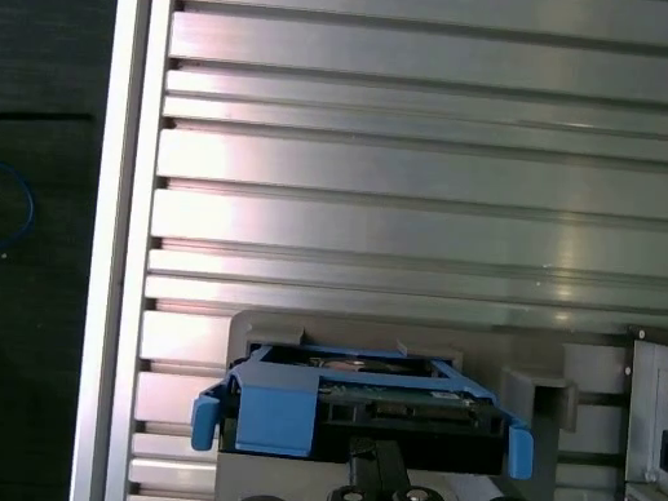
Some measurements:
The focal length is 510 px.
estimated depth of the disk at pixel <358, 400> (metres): 0.179
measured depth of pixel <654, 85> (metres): 0.341
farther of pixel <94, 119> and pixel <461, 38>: pixel <94, 119>
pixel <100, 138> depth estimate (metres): 1.182
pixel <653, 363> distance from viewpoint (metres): 0.320
